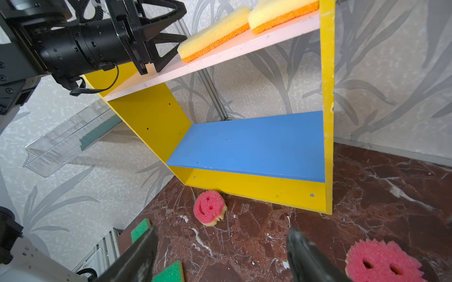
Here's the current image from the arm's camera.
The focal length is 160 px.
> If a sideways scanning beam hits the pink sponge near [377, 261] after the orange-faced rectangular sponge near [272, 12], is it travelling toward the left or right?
right
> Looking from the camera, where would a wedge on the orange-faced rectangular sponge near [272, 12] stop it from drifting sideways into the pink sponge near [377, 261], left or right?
right
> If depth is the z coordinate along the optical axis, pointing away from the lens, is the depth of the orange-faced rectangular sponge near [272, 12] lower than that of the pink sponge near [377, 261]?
yes
